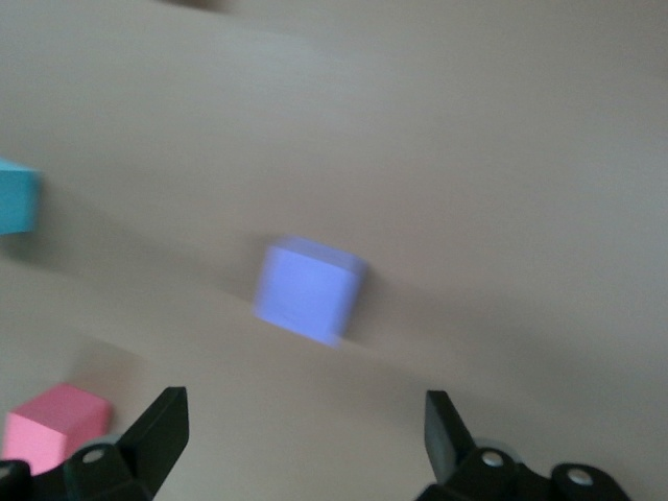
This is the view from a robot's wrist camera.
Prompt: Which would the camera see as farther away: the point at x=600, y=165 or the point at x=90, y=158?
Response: point at x=90, y=158

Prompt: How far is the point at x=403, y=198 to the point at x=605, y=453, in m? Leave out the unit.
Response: 0.281

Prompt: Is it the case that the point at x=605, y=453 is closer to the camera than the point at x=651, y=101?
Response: No.

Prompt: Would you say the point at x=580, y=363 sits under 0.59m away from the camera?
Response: Yes.

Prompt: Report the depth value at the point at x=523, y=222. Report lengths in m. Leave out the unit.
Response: 0.326

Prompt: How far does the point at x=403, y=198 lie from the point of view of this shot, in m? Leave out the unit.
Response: 0.340

